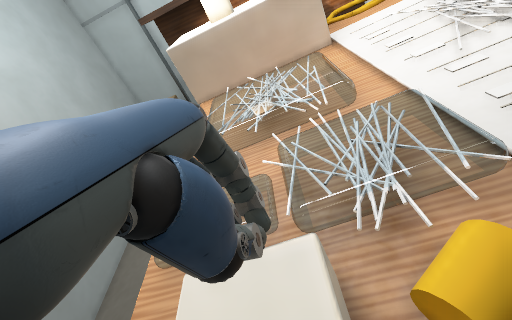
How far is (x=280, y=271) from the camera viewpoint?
35.4 centimetres

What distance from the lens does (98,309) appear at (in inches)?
65.40

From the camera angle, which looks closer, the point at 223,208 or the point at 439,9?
the point at 223,208

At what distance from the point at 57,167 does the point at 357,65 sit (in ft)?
3.69

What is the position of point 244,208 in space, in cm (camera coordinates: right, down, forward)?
(-1.1, 4.8, 26.4)

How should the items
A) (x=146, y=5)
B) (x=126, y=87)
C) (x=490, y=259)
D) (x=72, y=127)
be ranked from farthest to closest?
(x=126, y=87), (x=146, y=5), (x=490, y=259), (x=72, y=127)

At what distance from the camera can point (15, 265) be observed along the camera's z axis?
64mm

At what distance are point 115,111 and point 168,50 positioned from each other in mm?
1371

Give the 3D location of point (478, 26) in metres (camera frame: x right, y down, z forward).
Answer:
(0.670, -0.402, 0.806)

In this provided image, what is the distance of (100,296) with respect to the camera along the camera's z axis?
1.71 m

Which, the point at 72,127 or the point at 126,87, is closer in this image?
the point at 72,127

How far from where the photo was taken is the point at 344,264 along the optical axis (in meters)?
0.45

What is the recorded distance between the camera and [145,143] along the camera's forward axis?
0.12 metres

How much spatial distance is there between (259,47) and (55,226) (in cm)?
140.2

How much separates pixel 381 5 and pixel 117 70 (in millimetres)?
2506

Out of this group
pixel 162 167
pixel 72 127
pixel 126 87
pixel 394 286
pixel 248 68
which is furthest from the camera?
pixel 126 87

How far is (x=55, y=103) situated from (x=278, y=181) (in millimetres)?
2002

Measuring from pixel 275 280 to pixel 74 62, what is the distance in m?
2.67

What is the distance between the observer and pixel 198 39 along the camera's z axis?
1.31m

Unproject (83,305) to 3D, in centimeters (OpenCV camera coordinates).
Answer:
(-101.9, 86.0, 158.3)

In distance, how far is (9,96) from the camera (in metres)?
1.63

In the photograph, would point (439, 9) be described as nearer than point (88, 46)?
Yes

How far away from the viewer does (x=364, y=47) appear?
1.10m
